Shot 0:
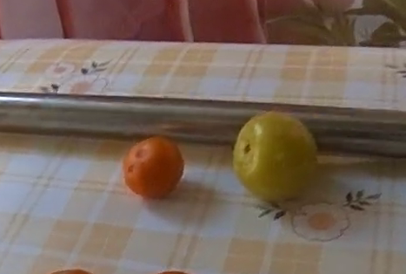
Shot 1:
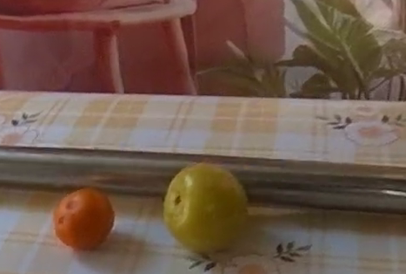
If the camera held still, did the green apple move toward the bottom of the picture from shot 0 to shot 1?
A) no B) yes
B) yes
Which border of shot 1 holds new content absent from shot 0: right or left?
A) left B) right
B) right
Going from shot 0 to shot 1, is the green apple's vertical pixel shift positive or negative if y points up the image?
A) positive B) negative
B) negative
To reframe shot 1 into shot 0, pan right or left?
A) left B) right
A) left
